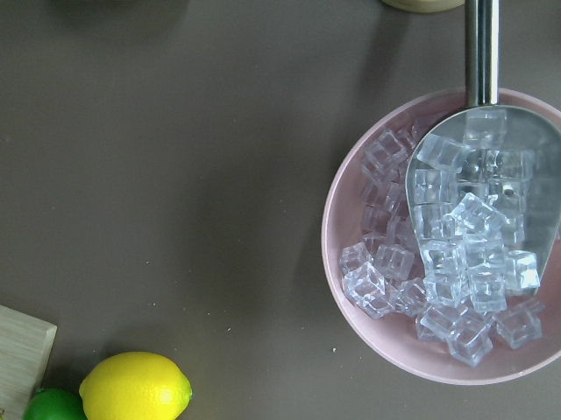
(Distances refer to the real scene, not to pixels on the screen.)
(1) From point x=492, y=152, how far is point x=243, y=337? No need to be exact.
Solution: 10 in or so.
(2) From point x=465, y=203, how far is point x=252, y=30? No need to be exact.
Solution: 9 in or so.
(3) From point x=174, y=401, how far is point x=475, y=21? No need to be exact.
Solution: 14 in or so.
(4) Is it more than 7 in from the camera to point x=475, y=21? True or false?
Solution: true
